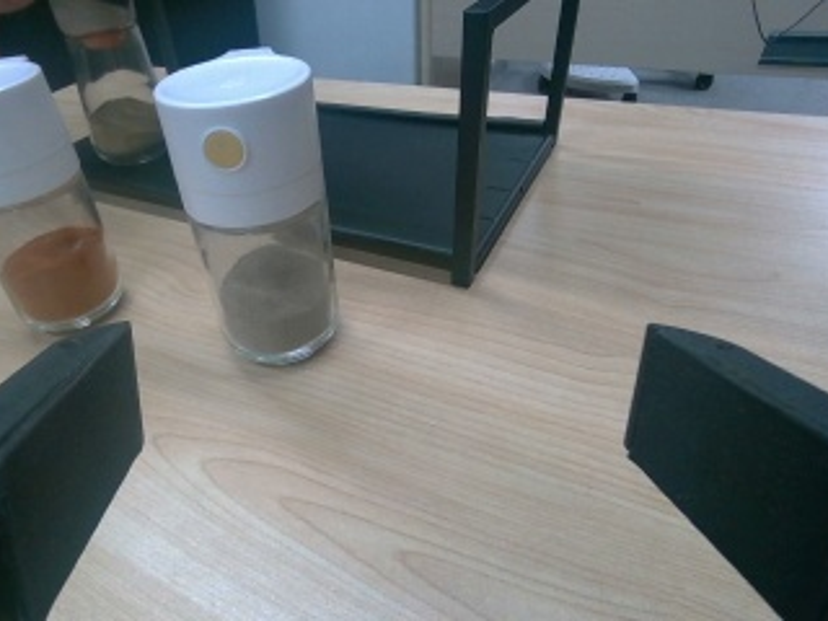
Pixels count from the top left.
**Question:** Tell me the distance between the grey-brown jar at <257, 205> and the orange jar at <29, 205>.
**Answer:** roughly 121mm

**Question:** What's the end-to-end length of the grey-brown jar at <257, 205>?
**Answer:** roughly 135mm

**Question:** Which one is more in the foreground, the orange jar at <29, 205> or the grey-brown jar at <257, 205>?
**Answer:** the grey-brown jar

